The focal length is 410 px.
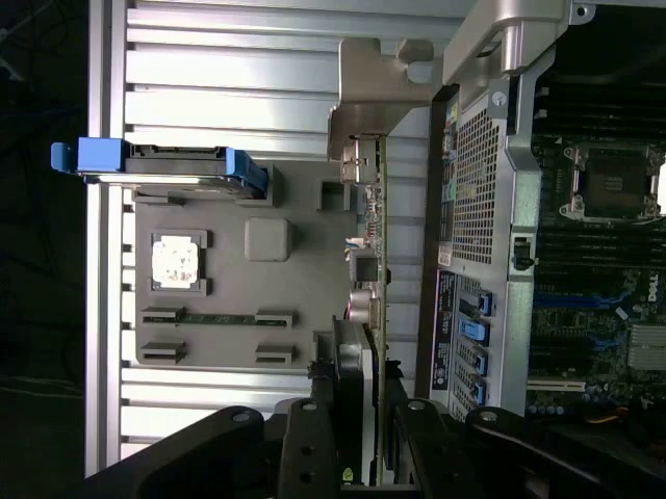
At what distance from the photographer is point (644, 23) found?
271 mm

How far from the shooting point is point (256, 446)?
0.317 feet

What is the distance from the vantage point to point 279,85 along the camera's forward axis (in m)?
0.41

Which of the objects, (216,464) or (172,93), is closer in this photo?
(216,464)

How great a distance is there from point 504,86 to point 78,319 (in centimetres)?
146.3

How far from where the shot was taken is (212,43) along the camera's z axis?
403 millimetres

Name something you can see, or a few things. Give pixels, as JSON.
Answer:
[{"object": "gpu", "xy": [375, 261]}]

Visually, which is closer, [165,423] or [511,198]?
[511,198]

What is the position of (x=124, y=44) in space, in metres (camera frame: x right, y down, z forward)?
(-0.206, -0.209, 0.402)

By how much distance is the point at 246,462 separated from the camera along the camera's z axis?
96 millimetres

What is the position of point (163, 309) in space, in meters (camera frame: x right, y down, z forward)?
(-0.164, 0.053, 0.397)

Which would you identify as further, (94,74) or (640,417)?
(94,74)

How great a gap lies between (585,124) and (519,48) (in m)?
0.20

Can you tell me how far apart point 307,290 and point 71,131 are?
49.88 inches

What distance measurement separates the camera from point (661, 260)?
39.6 centimetres

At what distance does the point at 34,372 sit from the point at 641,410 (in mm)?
1622

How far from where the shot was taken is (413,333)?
1.370ft

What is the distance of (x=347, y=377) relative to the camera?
126mm
